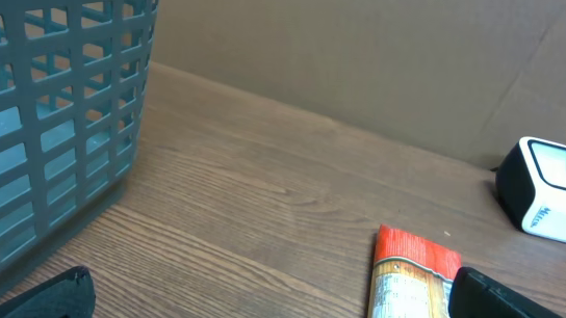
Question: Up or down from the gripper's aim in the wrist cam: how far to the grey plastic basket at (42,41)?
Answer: up: 55 millimeters

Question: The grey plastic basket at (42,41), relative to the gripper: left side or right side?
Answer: left

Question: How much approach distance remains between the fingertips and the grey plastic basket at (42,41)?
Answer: 110 millimeters

